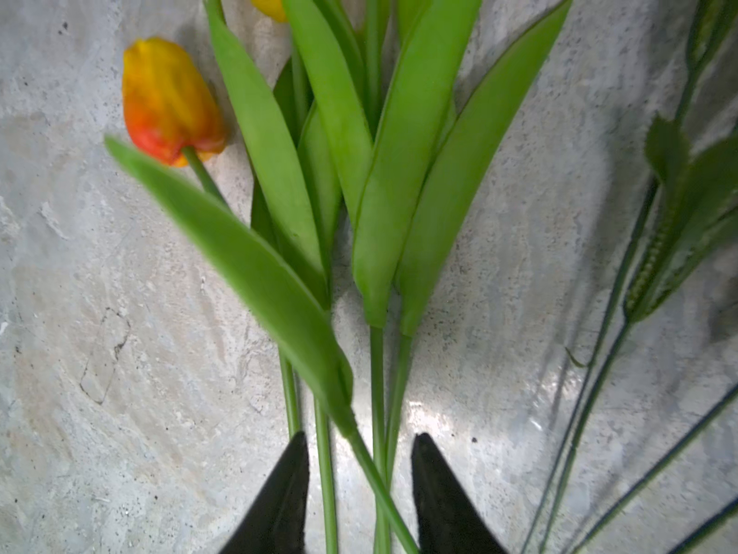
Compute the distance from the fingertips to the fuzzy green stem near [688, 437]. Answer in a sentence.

That's about 11.4 cm.

